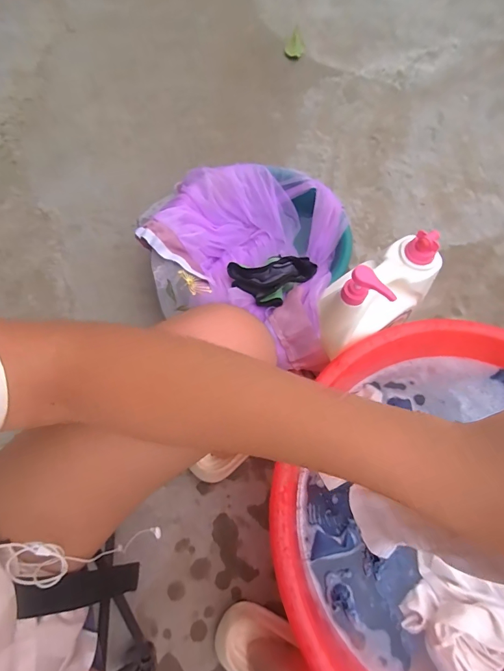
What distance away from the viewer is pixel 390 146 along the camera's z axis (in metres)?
1.034

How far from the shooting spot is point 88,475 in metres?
0.285

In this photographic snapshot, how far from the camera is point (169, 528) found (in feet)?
2.082

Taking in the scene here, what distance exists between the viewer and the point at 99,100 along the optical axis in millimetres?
1115

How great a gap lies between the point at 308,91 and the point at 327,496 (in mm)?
1102

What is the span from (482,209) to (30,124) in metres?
1.302

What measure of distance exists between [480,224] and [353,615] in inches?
36.31

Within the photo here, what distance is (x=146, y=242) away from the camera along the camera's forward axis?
69.6 centimetres

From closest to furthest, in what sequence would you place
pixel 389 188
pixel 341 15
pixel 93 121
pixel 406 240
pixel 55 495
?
1. pixel 55 495
2. pixel 406 240
3. pixel 389 188
4. pixel 93 121
5. pixel 341 15

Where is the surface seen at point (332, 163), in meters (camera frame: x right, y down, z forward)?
(0.221, -0.475, 1.015)

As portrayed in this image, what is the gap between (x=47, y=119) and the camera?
43.70 inches

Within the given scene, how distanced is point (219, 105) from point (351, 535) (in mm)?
1114

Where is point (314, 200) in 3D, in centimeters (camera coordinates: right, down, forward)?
(13.6, -29.6, 80.6)

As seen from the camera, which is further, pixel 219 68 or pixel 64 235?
pixel 219 68

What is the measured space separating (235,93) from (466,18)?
92.8cm

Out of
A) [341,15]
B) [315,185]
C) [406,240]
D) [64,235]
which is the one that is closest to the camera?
[406,240]

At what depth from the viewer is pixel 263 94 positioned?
1047 mm

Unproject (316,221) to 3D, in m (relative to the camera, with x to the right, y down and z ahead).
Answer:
(0.138, -0.243, 0.786)

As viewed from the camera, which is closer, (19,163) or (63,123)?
(19,163)

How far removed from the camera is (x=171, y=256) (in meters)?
0.681

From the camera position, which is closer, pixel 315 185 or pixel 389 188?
pixel 315 185

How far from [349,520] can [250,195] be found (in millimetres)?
659

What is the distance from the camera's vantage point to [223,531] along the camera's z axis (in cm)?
63.6
